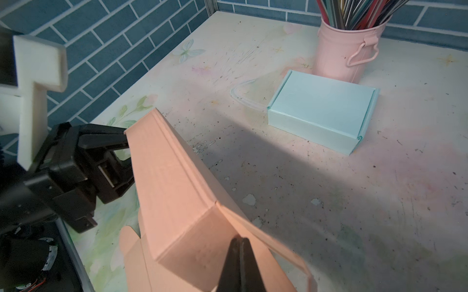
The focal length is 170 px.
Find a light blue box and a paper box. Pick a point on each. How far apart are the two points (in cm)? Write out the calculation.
Light blue box: pixel (322, 108), depth ≈ 27.5 cm
Paper box: pixel (190, 218), depth ≈ 8.3 cm
Offset across the image ≈ 19.2 cm
Depth offset = 27.5 - 8.3 = 19.2 cm
Distance = sqrt(offset across the image^2 + depth offset^2) = sqrt(19.2^2 + 19.2^2) = 27.2 cm
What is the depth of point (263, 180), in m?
0.285
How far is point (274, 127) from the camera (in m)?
0.329
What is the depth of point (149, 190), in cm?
10.6
